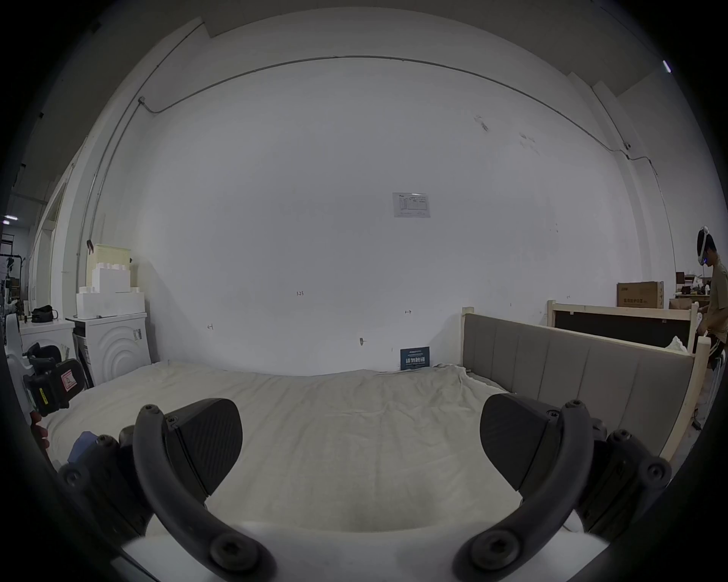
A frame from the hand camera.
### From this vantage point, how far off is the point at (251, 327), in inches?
It's roughly 45.8 in from the lens.

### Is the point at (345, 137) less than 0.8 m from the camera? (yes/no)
no

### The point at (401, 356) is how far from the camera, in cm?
It's about 119.7 cm away.

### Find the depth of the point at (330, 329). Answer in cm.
Somewhere near 118.2 cm.

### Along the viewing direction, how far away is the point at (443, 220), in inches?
The point at (443, 220) sits about 47.8 in away.

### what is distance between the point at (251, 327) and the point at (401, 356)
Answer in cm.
It's about 90.4 cm.

